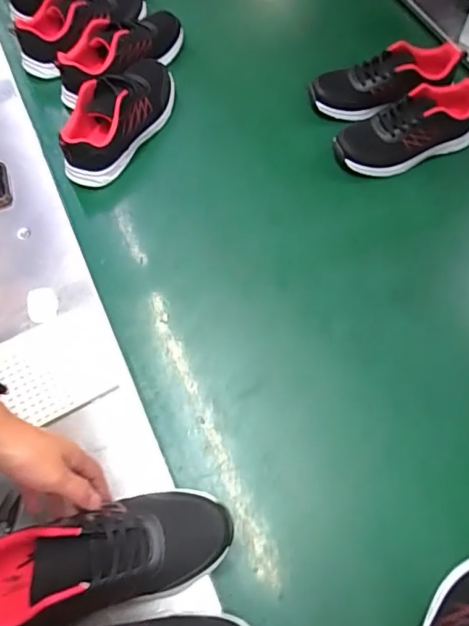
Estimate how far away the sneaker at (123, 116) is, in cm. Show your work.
Opposite edges: (166, 68), (68, 179)
Actual span across the view ≈ 24.0 cm
Span in the image = sqrt((166 - 68)^2 + (179 - 68)^2) = 148 px
Focal length ≈ 480 px
Depth = focal length * actual span / span in the image = 480 * 24.0 / 148 = 77.8 cm
